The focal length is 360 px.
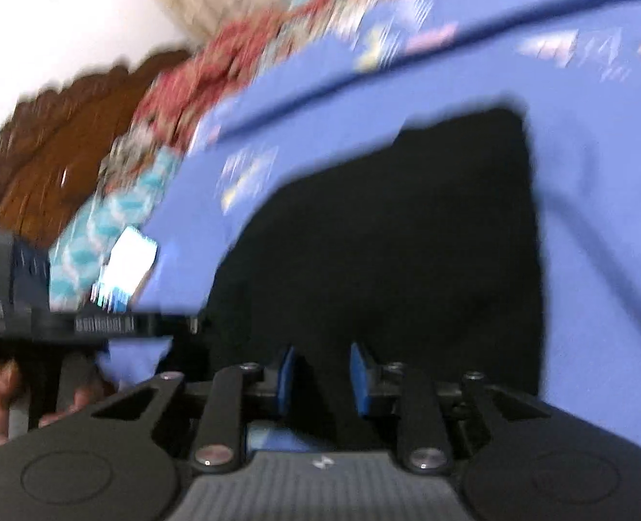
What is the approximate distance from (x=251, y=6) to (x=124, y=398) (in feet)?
5.445

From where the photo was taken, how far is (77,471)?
4.2 cm

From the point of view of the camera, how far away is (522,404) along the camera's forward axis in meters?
0.070

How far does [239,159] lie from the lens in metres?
0.469

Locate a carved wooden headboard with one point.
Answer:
(39, 163)

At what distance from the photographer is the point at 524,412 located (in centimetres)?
6.8

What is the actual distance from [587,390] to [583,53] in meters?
0.285

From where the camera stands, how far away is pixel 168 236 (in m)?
0.414

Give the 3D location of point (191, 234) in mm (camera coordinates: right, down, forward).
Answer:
(-138, -28, 369)

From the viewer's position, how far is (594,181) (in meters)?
0.125

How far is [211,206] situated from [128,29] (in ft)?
4.771

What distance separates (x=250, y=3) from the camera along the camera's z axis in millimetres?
1245

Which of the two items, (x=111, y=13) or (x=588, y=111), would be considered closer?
(x=588, y=111)

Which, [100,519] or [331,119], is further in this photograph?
[331,119]

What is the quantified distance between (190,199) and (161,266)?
0.456 ft

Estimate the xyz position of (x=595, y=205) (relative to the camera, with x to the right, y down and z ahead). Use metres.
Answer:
(0.116, -0.024, 0.117)

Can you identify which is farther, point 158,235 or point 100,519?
point 158,235

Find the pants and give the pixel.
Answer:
[377, 245]

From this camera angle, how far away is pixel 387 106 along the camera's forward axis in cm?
32.9

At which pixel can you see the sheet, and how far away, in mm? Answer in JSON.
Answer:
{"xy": [619, 245], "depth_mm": 100}
